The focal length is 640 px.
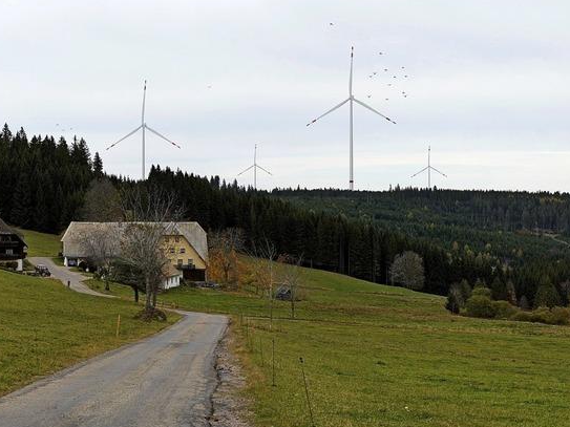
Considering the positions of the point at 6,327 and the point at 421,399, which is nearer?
the point at 421,399

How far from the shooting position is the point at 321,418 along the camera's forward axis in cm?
1874

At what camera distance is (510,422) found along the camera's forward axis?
20572 mm

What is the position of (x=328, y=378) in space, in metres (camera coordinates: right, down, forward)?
(1.95, 7.49, 29.31)

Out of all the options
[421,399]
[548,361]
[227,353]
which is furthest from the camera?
[548,361]

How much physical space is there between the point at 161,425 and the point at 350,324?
58.9 metres

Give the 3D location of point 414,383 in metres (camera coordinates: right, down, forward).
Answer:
(5.98, 7.88, 29.99)

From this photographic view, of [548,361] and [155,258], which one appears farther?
[155,258]

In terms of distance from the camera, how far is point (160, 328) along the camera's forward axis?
54.9 m

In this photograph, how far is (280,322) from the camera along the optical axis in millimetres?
72192

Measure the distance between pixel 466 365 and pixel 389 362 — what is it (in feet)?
17.2

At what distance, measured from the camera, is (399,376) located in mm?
32624

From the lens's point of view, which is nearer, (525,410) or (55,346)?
(525,410)

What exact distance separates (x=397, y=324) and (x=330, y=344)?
31.2m

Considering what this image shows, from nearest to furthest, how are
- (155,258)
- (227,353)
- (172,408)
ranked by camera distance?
1. (172,408)
2. (227,353)
3. (155,258)

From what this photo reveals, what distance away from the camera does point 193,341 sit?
45532mm

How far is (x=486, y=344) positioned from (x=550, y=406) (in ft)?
116

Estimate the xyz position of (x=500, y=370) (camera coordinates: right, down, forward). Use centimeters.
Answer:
(1295, 948, 3905)

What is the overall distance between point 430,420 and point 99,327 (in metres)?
34.2

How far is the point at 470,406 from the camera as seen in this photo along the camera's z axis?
23423mm

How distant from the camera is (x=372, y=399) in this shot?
23.7m

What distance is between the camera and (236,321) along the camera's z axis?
67597 millimetres

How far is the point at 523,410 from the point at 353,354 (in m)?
20.9
